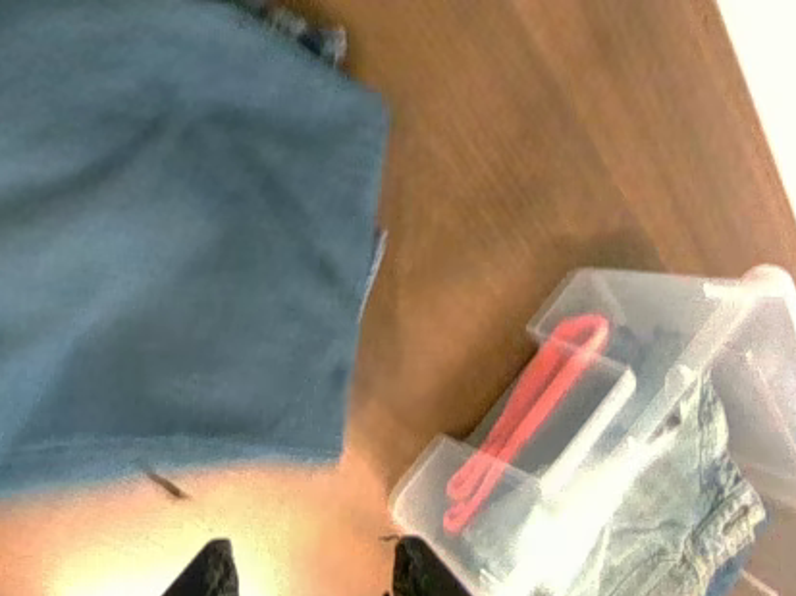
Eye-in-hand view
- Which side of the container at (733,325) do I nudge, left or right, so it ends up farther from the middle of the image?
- left
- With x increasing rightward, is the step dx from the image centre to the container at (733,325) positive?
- yes
